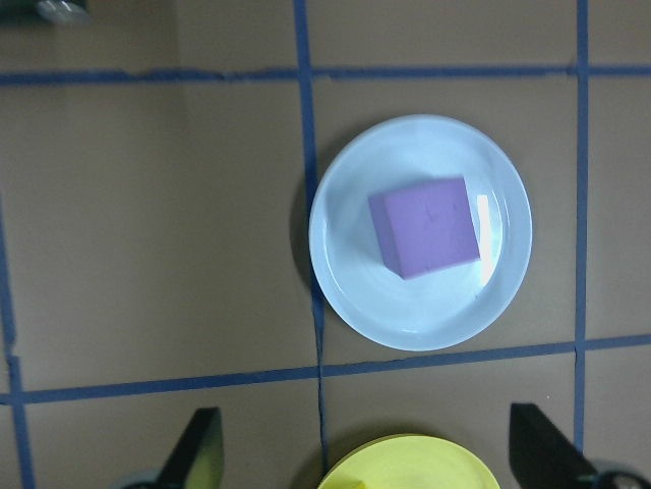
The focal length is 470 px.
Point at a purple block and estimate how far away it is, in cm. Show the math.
Pixel: (421, 219)
Opposite edges: (378, 239), (470, 216)
Size in the image = √((470 - 378)² + (239 - 216)²) = 95 px
True size ≈ 7.2 cm
Depth = focal length × true size / size in the image = 470 × 7.2 / 95 = 35.6 cm
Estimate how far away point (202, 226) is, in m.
0.375
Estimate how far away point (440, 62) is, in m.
0.385
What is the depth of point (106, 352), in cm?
37.6
